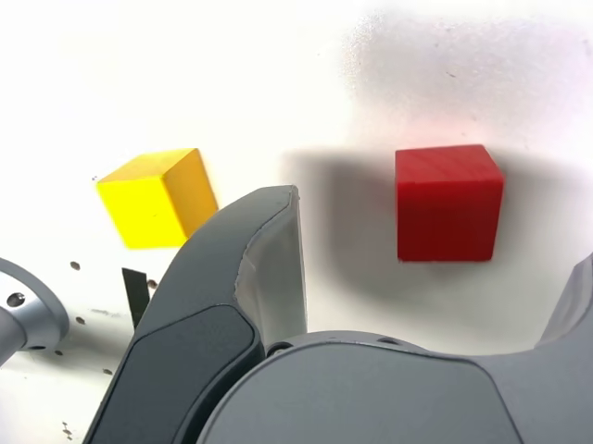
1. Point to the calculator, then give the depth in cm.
I can't see the calculator here.
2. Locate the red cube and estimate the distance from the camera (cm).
447,203, 14.4 cm
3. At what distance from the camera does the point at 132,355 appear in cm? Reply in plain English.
It's roughly 6.8 cm from the lens.
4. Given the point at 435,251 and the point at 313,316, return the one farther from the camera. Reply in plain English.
It would be the point at 313,316.
